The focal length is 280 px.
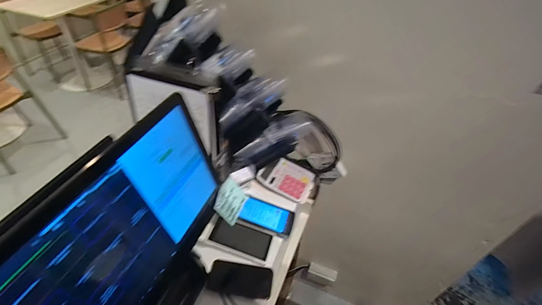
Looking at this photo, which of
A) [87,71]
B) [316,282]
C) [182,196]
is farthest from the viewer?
[87,71]

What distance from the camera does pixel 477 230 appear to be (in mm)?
811

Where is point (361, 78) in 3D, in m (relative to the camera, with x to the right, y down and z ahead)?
(0.208, -0.171, 0.648)

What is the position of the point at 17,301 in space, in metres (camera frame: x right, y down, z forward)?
(-0.237, 0.139, 0.263)

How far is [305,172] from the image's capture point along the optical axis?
0.832 metres

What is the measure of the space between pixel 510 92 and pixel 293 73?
0.453 meters

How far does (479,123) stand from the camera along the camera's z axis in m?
0.647

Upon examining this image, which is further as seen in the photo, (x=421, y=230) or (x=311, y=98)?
(x=421, y=230)

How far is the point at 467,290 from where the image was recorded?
1.371m

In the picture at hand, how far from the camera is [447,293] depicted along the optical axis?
1.343 metres

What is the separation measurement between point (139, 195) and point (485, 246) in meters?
0.938

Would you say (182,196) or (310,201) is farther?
(310,201)

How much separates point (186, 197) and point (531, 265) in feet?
4.959

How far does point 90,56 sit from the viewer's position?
2400 mm

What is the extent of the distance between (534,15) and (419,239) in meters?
0.813

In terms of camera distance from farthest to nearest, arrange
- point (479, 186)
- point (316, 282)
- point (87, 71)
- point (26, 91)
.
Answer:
1. point (87, 71)
2. point (26, 91)
3. point (316, 282)
4. point (479, 186)

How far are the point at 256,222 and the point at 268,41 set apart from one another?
44.0cm

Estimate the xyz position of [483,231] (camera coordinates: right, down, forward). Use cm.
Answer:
(60.7, 22.6, 80.3)

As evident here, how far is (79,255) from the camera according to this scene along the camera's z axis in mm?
314

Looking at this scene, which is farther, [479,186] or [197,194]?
[479,186]

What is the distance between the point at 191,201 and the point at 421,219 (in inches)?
30.02

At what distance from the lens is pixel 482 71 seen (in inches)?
19.30

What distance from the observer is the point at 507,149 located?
68.7 cm
